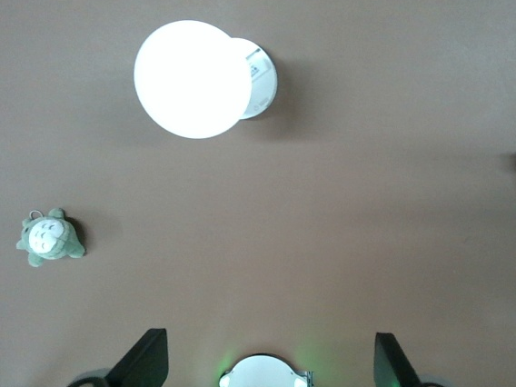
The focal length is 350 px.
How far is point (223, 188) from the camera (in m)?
0.629
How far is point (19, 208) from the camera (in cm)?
65.9
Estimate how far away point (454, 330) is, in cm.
70.0
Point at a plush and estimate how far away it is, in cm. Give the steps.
Position in the image: (49, 237)
Opposite edges: (17, 242), (75, 230)
Span in the image = √((75 - 17)² + (242 - 230)²) = 59 px
True span ≈ 10.4 cm
Distance = focal length · true span / span in the image = 350 · 10.4 / 59 = 61.7 cm
